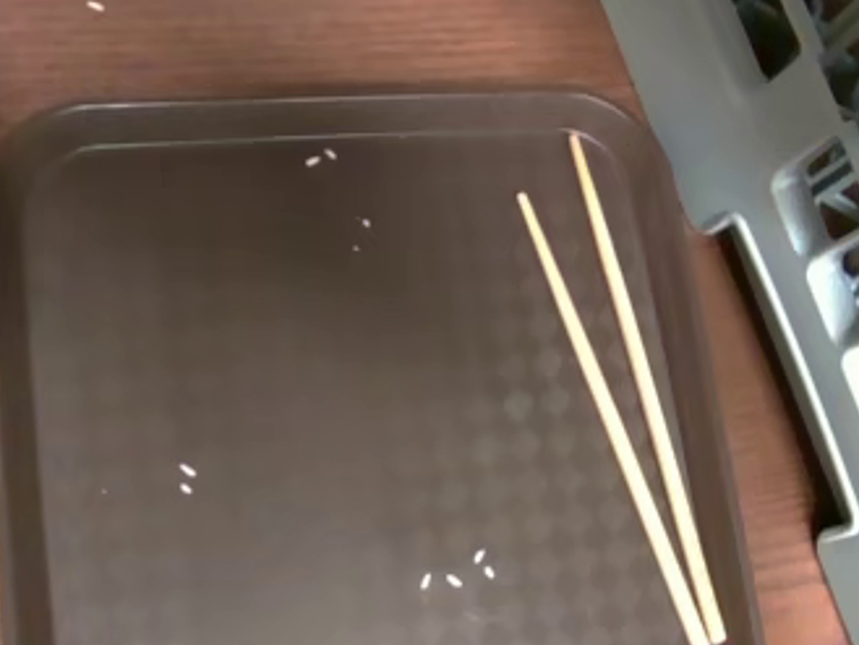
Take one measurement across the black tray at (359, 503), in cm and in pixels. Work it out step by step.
Physical span ≈ 30.2 cm
Edge pixels: (1, 518), (729, 488)
Apparent span = √((729 - 1)² + (518 - 488)²) = 729 px
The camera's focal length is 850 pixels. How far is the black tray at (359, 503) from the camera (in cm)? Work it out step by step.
Depth = focal length × physical span / apparent span = 850 × 30.2 / 729 = 35.2 cm
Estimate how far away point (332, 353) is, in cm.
35.7
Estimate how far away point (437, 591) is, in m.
0.348
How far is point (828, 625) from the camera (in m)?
0.385
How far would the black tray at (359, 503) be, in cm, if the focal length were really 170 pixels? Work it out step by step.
Depth = focal length × physical span / apparent span = 170 × 30.2 / 729 = 7.0 cm
